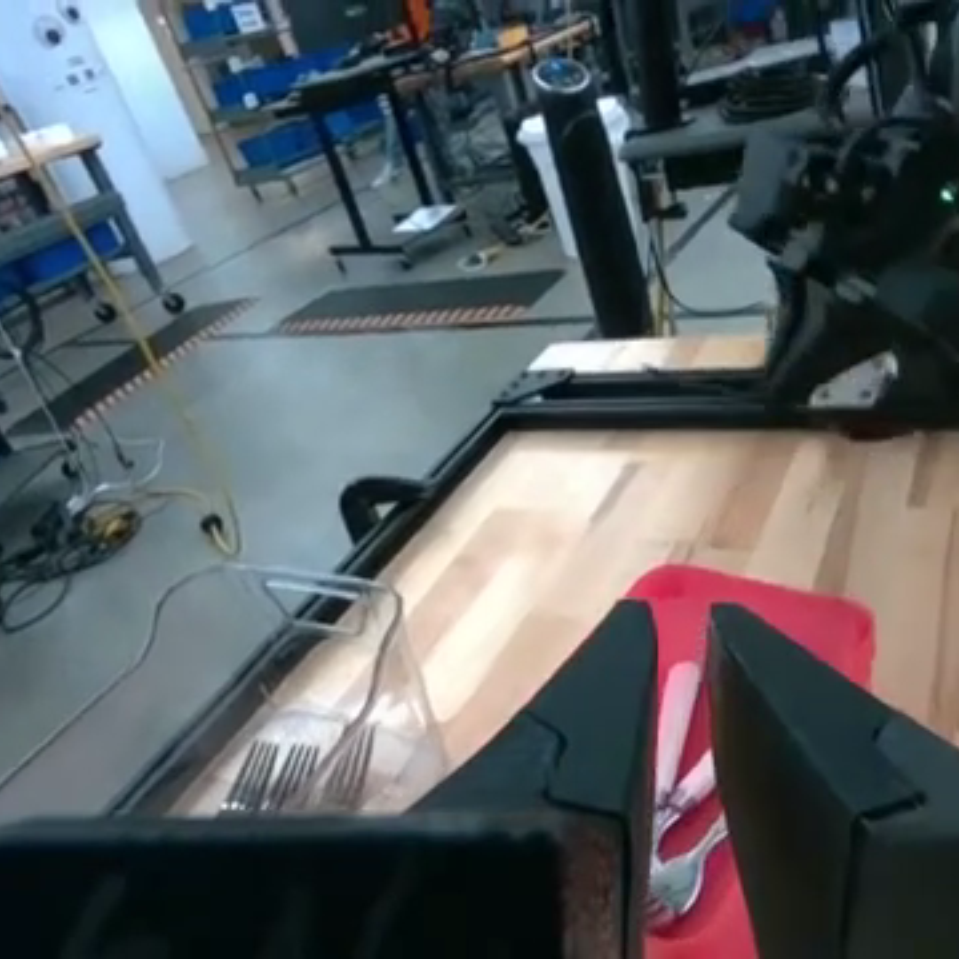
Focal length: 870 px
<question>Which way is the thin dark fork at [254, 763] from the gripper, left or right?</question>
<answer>left</answer>
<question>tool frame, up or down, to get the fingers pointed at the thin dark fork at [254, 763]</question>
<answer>down</answer>
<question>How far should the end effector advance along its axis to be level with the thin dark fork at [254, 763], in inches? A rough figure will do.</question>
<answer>12 in</answer>
